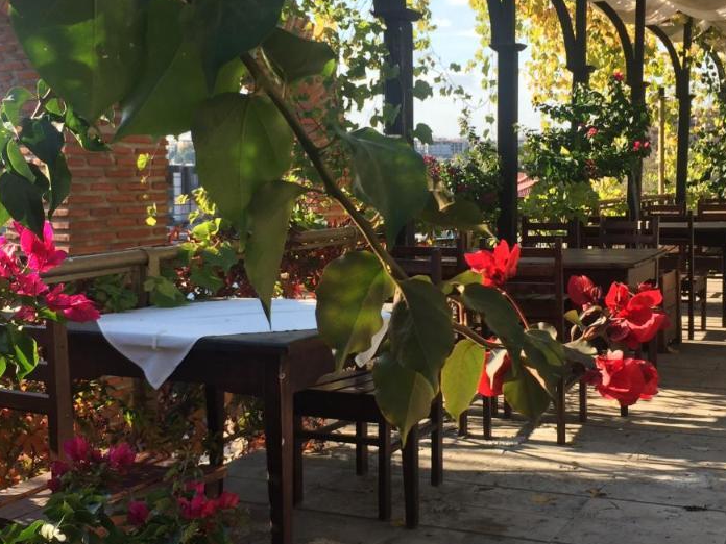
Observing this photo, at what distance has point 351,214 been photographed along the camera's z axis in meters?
0.40

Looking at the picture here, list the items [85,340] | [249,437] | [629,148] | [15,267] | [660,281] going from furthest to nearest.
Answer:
[629,148] > [660,281] > [249,437] > [85,340] > [15,267]

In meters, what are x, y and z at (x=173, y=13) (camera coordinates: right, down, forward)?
(-0.06, -0.08, 0.31)

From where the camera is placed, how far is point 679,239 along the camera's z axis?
7.46m

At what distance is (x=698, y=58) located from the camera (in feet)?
37.4

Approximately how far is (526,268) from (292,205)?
14.3ft

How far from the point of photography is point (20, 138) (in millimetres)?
905

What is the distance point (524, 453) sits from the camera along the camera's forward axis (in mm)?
4229

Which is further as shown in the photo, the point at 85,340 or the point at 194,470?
the point at 85,340

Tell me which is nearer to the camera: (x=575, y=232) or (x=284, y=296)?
(x=284, y=296)

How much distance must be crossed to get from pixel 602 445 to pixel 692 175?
9.33m

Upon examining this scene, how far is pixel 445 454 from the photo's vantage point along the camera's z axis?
4.28 m

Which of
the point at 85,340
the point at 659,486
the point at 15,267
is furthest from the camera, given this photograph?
the point at 659,486

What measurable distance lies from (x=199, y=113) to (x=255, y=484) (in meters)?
3.82

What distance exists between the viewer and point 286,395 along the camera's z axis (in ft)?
9.00

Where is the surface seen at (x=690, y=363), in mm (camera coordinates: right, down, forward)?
(1990, 555, 6060)

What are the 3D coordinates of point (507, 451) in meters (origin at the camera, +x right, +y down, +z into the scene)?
(0.62, 0.76, 4.27)

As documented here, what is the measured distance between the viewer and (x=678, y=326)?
6.47m

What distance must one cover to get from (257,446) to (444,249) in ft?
4.28

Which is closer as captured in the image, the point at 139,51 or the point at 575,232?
the point at 139,51

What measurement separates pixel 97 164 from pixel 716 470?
3754mm

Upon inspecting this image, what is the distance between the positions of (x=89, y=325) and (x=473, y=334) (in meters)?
2.75

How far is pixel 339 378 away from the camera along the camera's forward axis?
3495 millimetres
